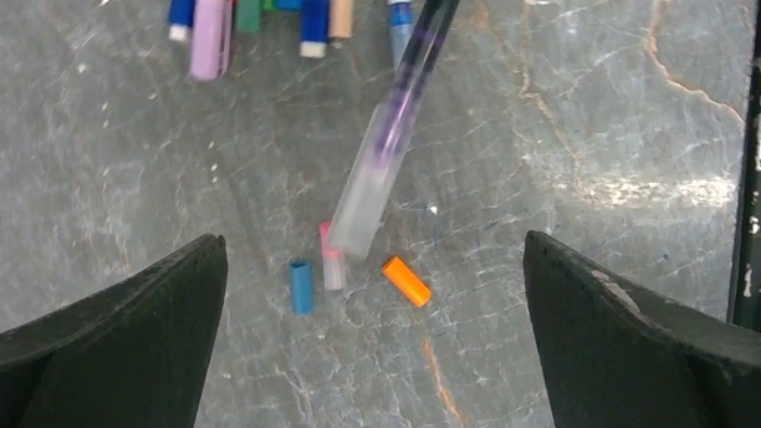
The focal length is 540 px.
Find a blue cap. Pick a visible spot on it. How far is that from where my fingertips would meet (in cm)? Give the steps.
Where the fingertips would meet: pixel (373, 245), depth ≈ 14.9 cm
Blue cap: pixel (300, 266), depth ≈ 31.7 cm
Ahead = object depth − fingertip depth = 31.7 − 14.9 = 16.8 cm
Right of the fingertips ≈ -4.5 cm
Down from the fingertips ≈ 3.4 cm
Straight-line distance = √(ahead² + right² + down²) = √(16.8² + (-4.5)² + 3.4²) = 17.7 cm
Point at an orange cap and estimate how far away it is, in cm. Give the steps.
Position in the image: (399, 273)
Edges: (387, 261), (426, 301)
Size in pixels = √((426 − 387)² + (301 − 261)²) = 56 px
Physical size ≈ 3.2 cm
Distance from the camera = focal length × physical size ÷ size in pixels = 540 × 3.2 ÷ 56 = 30.9 cm
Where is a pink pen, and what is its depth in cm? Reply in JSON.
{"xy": [212, 21], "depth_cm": 28.4}
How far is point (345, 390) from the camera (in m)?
0.335
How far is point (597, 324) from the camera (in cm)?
9.5
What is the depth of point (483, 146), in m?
0.294
